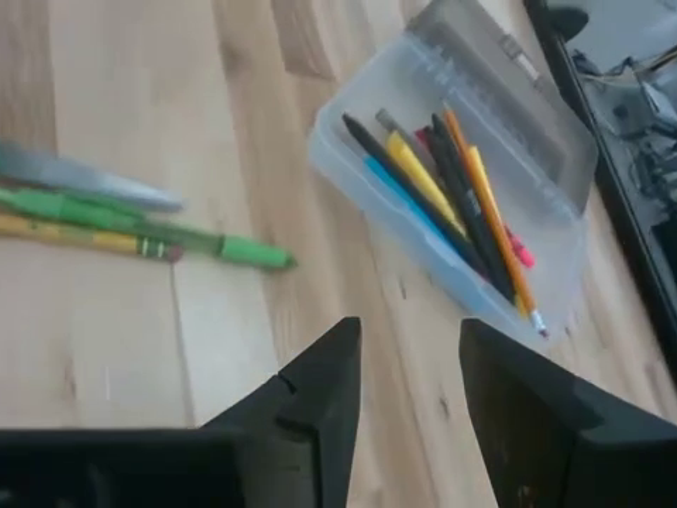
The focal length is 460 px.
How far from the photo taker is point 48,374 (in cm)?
18.8

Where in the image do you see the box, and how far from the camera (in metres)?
(442, 205), 0.318 metres

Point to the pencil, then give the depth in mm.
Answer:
[51, 229], 203 mm

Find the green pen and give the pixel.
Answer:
[130, 218]

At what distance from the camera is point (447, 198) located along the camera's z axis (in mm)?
324

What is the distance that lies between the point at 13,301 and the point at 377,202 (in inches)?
7.22

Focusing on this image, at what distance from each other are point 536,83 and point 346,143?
24.8 centimetres

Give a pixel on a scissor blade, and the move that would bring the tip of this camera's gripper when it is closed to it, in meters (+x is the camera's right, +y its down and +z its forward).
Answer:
[59,174], offset (-0.144, -0.056, 0.108)

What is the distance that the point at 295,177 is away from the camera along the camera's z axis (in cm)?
28.3

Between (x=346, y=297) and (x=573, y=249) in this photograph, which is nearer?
(x=346, y=297)

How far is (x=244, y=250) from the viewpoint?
0.785 feet

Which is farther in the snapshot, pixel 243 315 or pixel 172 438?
pixel 243 315

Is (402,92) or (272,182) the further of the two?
(402,92)

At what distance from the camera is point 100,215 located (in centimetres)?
21.2

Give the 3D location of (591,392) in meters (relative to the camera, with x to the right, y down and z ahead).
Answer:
(0.038, 0.021, 0.066)

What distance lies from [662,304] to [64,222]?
0.504m

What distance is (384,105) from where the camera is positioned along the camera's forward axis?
335mm

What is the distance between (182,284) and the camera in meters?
0.226

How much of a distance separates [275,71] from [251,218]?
0.365ft

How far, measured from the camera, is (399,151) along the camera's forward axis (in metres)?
0.315

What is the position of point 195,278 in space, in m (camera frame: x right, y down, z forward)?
(-0.070, 0.012, 0.230)
